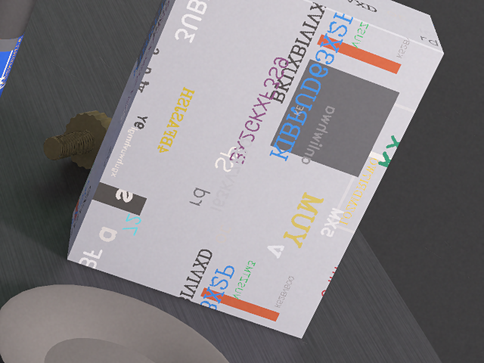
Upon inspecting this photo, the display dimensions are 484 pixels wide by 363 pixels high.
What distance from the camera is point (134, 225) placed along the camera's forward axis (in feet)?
3.32

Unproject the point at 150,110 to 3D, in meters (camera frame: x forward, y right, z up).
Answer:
(0.978, -0.054, 0.041)

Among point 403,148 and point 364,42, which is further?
point 403,148

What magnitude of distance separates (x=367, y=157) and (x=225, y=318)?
0.14 meters

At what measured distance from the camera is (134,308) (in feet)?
3.19

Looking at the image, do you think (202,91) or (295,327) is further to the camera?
(295,327)

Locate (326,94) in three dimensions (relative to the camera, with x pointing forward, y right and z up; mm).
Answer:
(977, 49, 50)

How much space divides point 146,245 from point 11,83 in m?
0.25

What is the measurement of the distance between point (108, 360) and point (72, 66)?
0.40m

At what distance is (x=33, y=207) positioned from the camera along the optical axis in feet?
3.49

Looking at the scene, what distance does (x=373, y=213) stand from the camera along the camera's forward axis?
11.676 ft

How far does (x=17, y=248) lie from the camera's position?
1.01 meters

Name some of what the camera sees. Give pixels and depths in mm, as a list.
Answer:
- box [252, 149]: 992 mm

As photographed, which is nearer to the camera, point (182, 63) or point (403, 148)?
point (182, 63)

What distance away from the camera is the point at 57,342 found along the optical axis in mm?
930

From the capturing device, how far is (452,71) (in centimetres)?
460.7

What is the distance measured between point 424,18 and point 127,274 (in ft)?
0.78

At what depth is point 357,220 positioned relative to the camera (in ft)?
3.33
